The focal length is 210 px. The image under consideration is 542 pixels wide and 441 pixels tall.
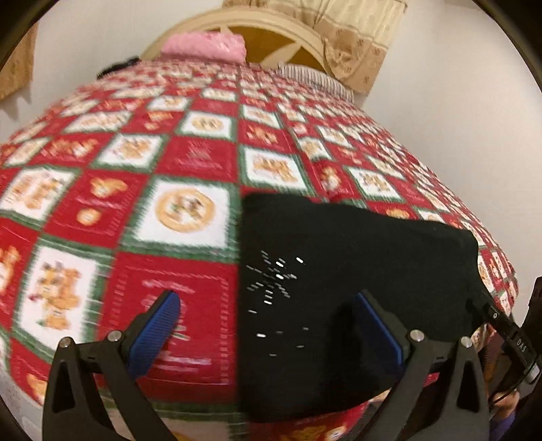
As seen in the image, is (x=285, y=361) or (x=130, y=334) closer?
(x=130, y=334)

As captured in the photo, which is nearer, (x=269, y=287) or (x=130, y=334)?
(x=130, y=334)

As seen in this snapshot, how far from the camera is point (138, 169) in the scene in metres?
0.19

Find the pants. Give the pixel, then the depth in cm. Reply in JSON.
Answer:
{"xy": [356, 271], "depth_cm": 14.3}

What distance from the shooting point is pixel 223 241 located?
16.3cm

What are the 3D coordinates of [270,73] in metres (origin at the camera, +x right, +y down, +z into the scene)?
(0.037, -1.011, 1.053)

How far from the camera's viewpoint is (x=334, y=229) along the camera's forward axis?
15.8cm

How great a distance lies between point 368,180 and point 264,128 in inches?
7.79

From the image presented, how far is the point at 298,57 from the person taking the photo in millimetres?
1282

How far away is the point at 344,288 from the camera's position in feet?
0.45

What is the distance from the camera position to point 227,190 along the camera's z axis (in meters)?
0.20

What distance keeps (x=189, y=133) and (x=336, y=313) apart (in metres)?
0.28

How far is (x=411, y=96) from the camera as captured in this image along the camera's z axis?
144.1 centimetres

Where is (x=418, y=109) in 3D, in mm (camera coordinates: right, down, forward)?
(1582, -1249, 1410)

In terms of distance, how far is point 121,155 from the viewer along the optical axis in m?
0.20

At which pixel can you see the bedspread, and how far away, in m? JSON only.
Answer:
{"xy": [190, 159], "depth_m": 0.223}

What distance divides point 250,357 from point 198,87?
57.8 centimetres

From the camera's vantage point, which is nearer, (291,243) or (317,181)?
(291,243)

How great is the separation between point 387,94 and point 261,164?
88.14 inches
